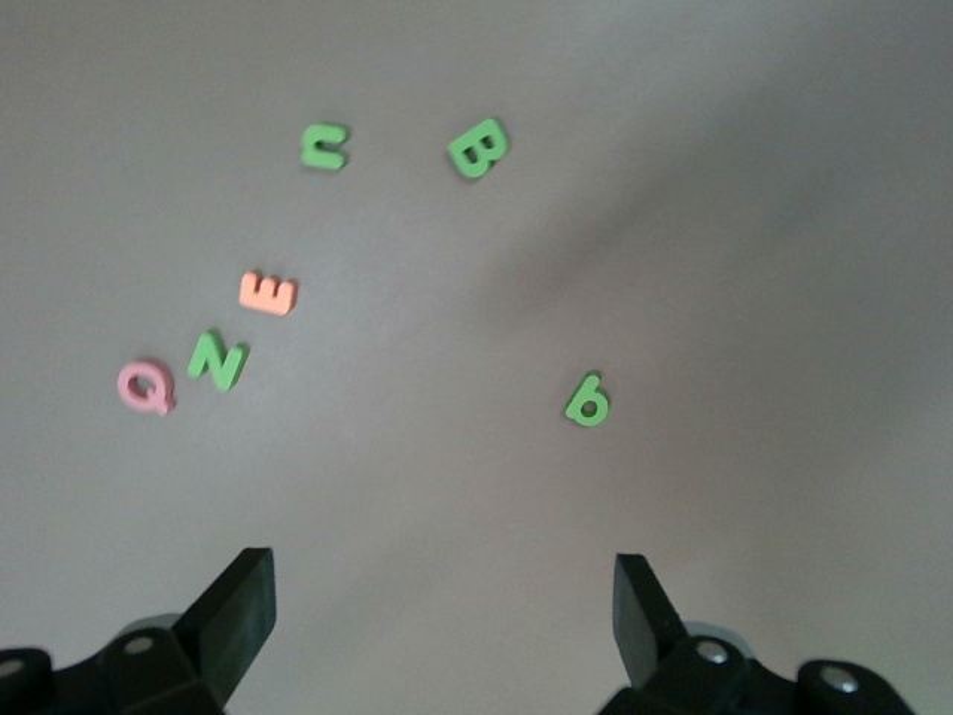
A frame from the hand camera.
**Of the pink Q-shaped letter at pixel [157, 398] or the small green foam letter at pixel [587, 408], which one would someone be wrong to call the one on the right in this photo?**
the pink Q-shaped letter

**If this photo were printed on clear film and viewed from the front, would the small green foam letter at pixel [587, 408] be on the right or left of the pink Q-shaped letter at pixel [157, 398]?**
right

